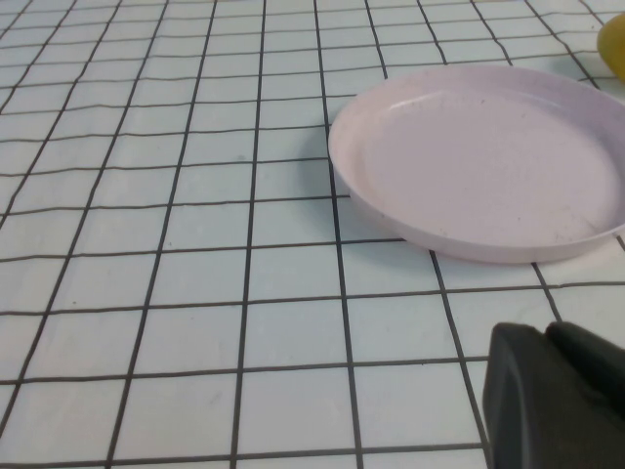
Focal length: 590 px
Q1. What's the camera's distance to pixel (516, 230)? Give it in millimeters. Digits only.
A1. 312

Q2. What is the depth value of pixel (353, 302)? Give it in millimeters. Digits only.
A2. 285

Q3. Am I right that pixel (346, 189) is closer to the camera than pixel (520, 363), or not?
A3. no

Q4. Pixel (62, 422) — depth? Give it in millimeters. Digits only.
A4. 247

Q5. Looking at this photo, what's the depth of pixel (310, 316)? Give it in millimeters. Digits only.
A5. 280

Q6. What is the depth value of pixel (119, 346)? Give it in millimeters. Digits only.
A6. 275

